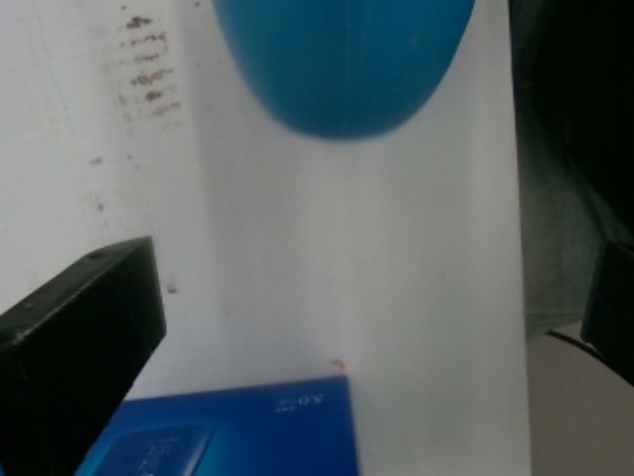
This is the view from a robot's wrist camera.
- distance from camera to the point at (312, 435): 268 millimetres
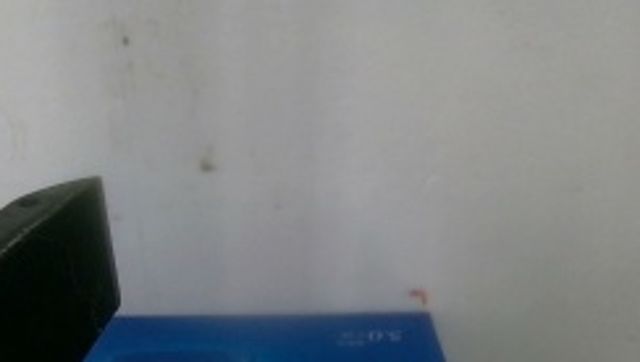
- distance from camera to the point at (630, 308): 317 millimetres
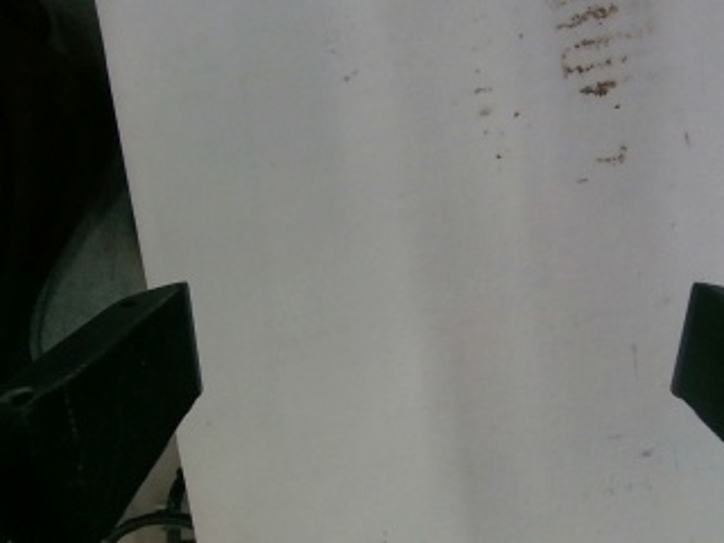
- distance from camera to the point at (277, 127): 246 millimetres
